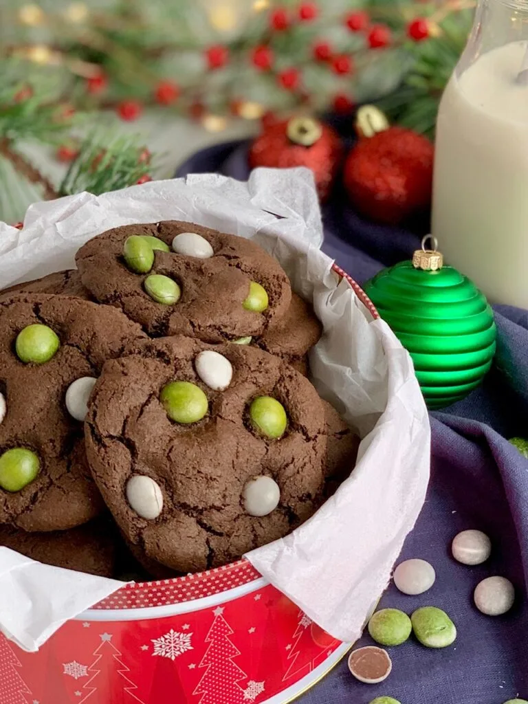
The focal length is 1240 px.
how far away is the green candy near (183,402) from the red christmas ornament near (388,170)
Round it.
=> The real-world distance between the red christmas ornament near (388,170) and the green candy near (183,402) is approximately 25 cm.
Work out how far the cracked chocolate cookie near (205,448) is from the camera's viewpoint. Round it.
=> The cracked chocolate cookie near (205,448) is at a depth of 38 cm.
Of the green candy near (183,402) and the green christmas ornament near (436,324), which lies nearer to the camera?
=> For the green candy near (183,402) versus the green christmas ornament near (436,324), closer to the camera is the green candy.
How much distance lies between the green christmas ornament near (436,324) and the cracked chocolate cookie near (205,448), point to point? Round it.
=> Straight-line distance, the green christmas ornament near (436,324) to the cracked chocolate cookie near (205,448): 14 cm.
